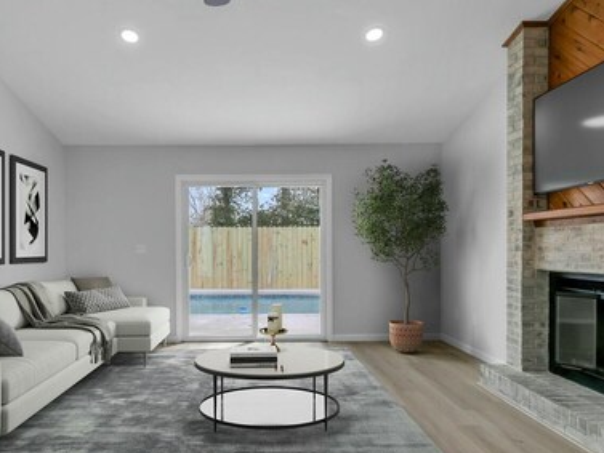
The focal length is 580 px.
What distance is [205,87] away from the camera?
214 inches

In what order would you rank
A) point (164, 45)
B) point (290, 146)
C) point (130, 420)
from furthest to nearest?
point (290, 146) > point (164, 45) > point (130, 420)

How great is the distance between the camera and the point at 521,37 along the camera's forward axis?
15.5 ft

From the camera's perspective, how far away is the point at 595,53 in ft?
13.6

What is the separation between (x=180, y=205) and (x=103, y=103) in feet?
5.23

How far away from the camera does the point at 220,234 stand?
6879 millimetres

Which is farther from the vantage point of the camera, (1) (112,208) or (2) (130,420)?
(1) (112,208)

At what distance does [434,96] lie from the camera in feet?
19.2

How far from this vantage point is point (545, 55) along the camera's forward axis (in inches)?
186

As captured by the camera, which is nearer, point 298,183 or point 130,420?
point 130,420

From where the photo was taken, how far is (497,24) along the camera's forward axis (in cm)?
471

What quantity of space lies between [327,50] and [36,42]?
95.0 inches

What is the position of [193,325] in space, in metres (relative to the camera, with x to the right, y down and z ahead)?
(-1.32, 1.19, 6.85)

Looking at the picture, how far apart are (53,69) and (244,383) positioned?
10.5ft

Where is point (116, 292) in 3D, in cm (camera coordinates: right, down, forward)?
(-199, 70, 602)

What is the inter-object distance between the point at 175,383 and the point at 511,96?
365cm

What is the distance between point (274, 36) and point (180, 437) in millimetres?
3154

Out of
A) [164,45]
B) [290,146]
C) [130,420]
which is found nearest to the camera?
[130,420]

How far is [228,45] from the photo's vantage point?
4816 mm

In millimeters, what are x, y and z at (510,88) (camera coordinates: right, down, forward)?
(1709, -1142, 4949)

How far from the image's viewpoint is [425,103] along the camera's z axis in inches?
235

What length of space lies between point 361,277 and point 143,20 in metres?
3.86
